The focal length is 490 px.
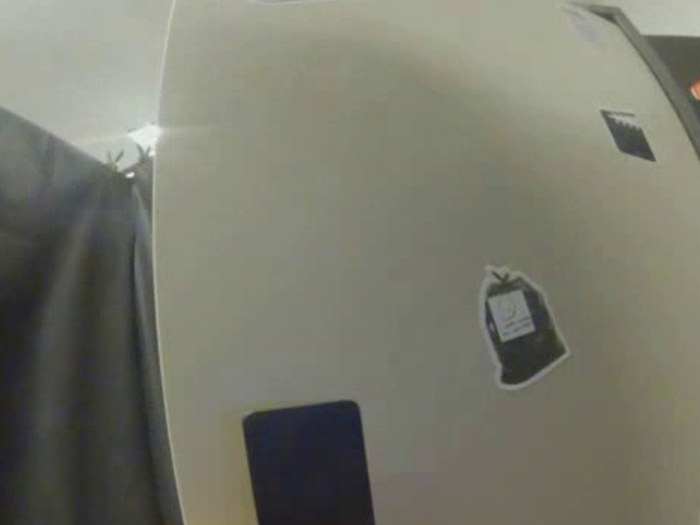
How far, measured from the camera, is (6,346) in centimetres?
67.4

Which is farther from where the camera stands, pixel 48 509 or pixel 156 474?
pixel 156 474

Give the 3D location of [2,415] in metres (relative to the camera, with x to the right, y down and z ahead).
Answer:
(-0.577, 0.242, 0.623)

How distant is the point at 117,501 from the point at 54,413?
0.230 meters

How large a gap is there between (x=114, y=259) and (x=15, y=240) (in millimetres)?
253

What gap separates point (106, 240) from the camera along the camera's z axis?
96.9 cm

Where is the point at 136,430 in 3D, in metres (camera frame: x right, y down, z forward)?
(-0.426, 0.356, 0.847)

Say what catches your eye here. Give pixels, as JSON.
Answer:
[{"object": "pale shoe cabinet door", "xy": [428, 275]}]

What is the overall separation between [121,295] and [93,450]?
1.215ft

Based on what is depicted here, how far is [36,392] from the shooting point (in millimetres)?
700

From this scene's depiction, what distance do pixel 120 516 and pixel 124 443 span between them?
0.165m

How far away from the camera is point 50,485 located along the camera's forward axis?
0.643 meters

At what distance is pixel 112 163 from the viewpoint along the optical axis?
1.070 m

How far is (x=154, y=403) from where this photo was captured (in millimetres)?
908

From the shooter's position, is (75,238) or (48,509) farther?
(75,238)

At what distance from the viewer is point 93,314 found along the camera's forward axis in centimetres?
87.1

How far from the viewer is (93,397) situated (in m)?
0.799

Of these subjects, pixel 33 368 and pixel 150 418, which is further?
pixel 150 418
